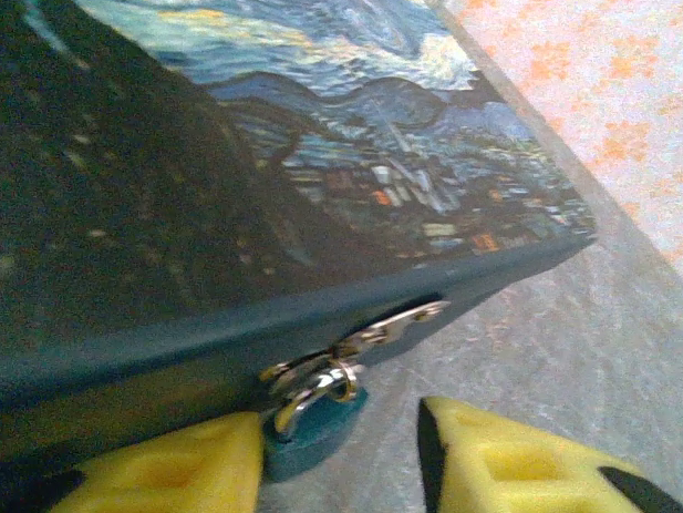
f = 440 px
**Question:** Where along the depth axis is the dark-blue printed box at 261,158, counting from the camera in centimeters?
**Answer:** 6.8 centimetres

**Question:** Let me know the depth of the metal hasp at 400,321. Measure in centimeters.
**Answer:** 7.6 centimetres

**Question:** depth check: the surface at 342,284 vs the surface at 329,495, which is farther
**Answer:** the surface at 329,495

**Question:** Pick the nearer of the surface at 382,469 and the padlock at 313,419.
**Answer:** the padlock at 313,419

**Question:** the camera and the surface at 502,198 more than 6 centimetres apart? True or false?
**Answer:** true

